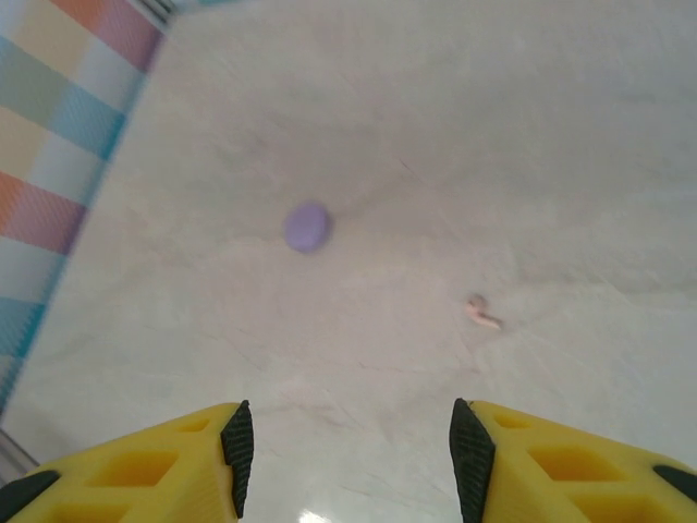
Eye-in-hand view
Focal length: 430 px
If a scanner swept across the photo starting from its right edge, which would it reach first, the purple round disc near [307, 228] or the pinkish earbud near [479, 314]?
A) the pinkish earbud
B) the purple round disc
A)
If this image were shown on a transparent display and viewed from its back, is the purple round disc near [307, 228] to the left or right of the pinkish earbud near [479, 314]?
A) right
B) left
A)
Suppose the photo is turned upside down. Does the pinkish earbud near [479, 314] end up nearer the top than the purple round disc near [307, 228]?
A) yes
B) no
A)
